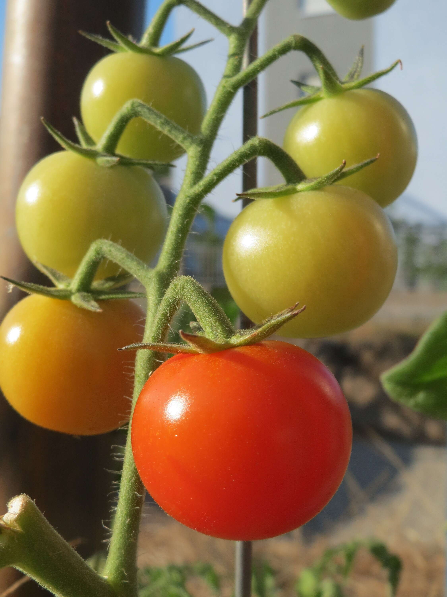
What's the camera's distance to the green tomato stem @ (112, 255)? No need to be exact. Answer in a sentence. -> That's 134 mm.
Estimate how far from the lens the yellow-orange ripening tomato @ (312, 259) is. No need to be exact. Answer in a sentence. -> The yellow-orange ripening tomato @ (312, 259) sits about 130 mm away.
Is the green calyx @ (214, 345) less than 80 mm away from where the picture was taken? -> No.
